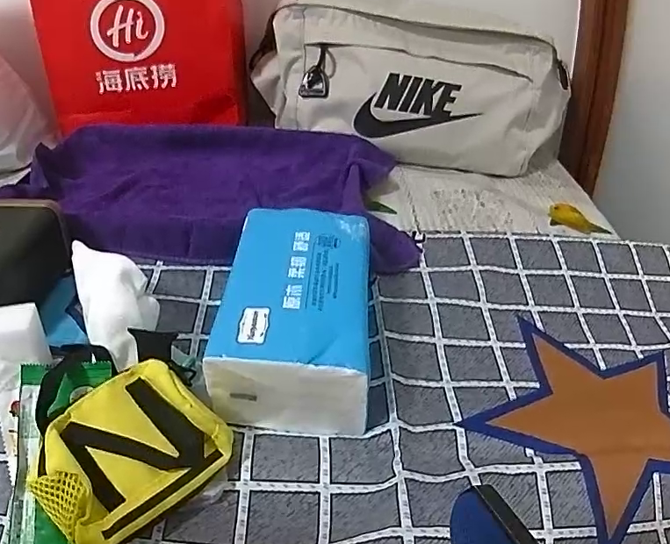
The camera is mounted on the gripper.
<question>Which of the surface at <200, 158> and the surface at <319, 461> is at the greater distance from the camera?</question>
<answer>surface at <200, 158></answer>
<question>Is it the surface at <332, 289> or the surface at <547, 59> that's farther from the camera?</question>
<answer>surface at <547, 59></answer>
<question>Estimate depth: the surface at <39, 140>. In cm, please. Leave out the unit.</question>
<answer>58.9</answer>
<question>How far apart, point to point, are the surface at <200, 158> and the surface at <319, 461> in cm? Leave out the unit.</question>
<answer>39.5</answer>
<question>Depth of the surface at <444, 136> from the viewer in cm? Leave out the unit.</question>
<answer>57.9</answer>
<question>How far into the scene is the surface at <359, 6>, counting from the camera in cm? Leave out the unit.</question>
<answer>55.5</answer>
